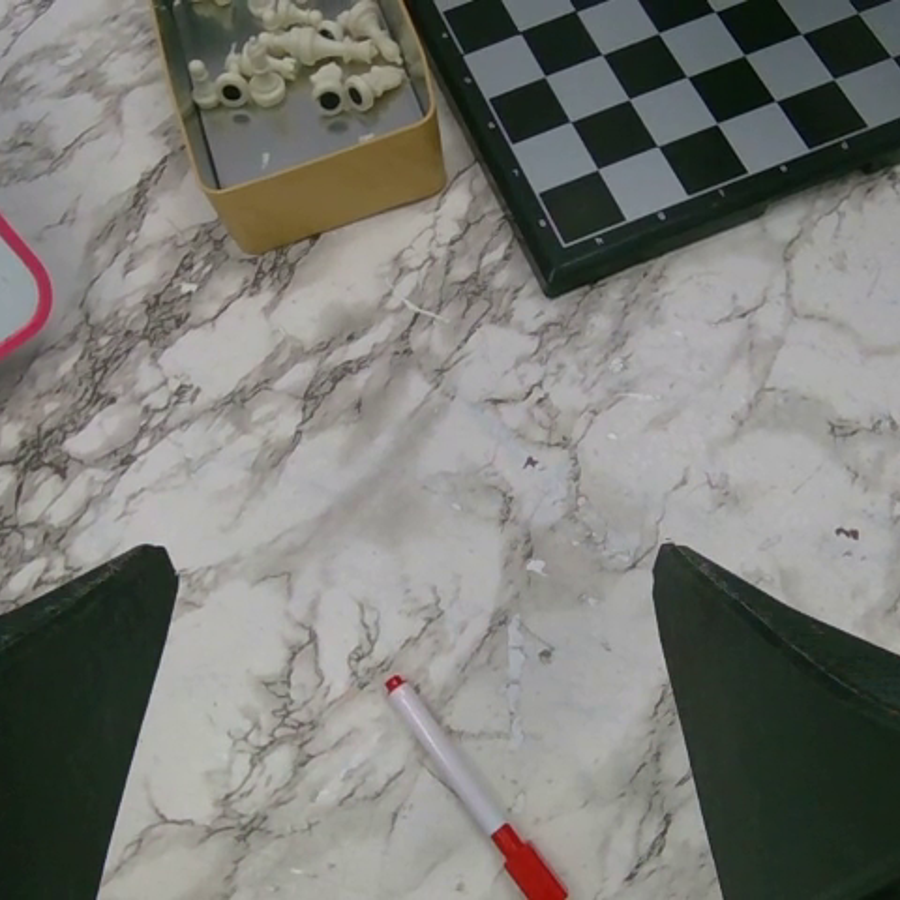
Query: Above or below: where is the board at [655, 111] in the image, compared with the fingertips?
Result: above
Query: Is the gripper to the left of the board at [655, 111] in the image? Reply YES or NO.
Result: YES
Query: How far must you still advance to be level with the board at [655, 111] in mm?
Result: 305 millimetres
